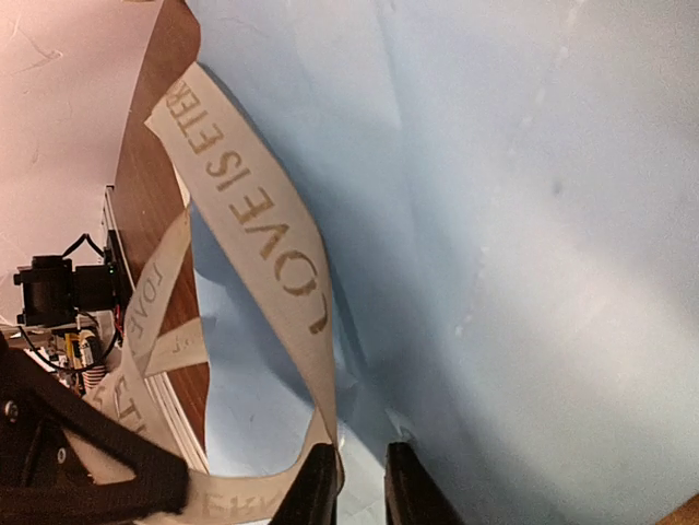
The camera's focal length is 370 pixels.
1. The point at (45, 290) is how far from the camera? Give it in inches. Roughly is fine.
That's 13 inches.
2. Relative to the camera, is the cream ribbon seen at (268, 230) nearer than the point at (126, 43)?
Yes
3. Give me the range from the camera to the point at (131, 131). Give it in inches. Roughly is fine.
The depth is 17 inches.
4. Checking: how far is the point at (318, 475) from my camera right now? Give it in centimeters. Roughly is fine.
Roughly 7 centimeters from the viewpoint.
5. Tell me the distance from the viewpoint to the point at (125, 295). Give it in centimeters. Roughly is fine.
41 centimeters or so.
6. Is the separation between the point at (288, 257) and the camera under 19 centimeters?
Yes
